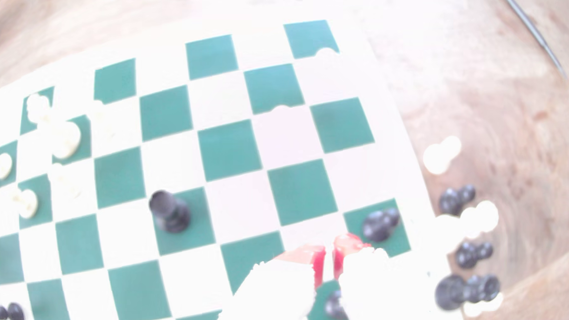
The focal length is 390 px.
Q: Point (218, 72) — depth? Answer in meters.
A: 0.262 m
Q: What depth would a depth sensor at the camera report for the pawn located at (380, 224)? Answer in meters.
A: 0.206 m
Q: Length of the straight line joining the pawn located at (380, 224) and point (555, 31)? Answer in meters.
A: 0.356 m
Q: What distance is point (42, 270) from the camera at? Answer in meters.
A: 0.199 m
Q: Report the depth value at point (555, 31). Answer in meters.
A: 0.328 m
